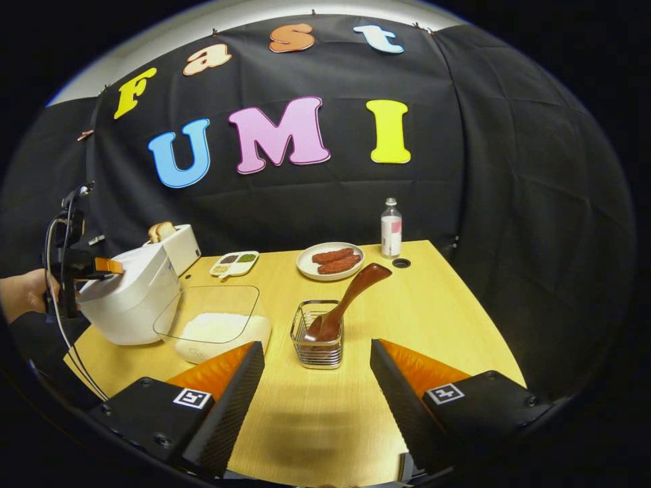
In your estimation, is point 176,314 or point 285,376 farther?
point 176,314

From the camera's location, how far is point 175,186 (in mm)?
731

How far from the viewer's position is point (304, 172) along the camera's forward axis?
76.2 centimetres

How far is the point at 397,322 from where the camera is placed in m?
0.391

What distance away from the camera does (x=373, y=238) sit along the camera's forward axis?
0.884m

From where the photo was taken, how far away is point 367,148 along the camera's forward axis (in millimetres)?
729

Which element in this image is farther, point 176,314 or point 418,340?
point 176,314

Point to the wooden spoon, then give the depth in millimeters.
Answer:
(347, 298), 290 millimeters

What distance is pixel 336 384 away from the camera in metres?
0.276

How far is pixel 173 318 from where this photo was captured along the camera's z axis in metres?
0.380

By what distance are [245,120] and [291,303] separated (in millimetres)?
740

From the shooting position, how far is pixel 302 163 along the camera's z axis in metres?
0.747

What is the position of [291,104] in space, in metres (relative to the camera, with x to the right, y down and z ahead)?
(-0.117, -0.587, 0.641)

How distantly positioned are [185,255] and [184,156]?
0.465 m

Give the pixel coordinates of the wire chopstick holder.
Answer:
[317, 339]

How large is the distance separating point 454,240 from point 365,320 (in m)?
0.753

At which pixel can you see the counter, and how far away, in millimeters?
(422, 318), 387 millimeters

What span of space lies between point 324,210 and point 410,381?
2.564 feet

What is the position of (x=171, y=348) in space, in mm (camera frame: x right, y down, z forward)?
(-355, 273, 355)

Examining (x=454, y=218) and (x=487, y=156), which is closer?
(x=487, y=156)
